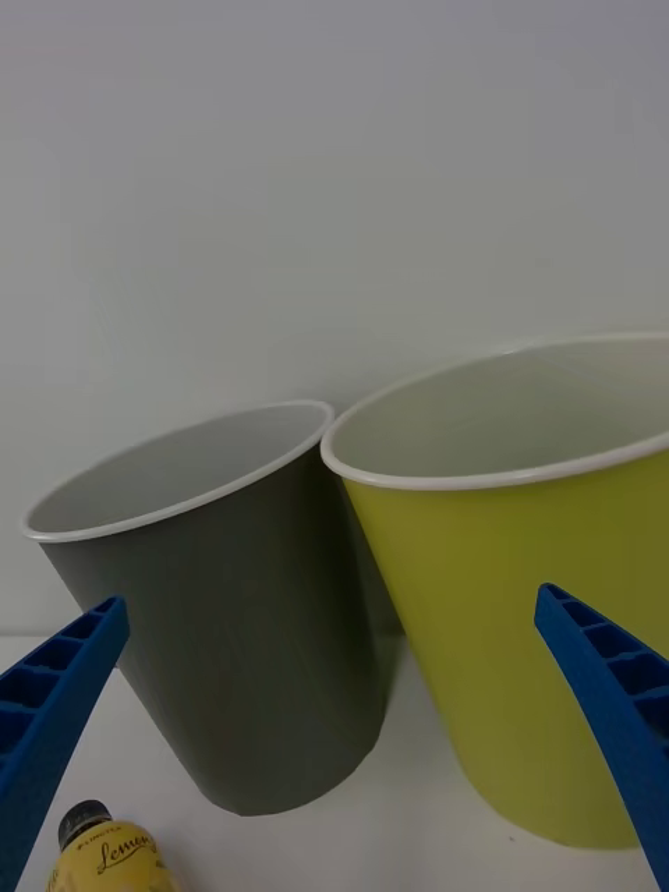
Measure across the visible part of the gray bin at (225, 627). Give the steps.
Actual size ~ 28.4 cm
Edges: (156, 438), (368, 752)
Apparent size = sqrt((368 - 156)**2 + (752 - 438)**2) = 379 px
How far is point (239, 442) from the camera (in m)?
0.442
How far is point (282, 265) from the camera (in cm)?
40.3
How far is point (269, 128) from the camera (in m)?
0.370
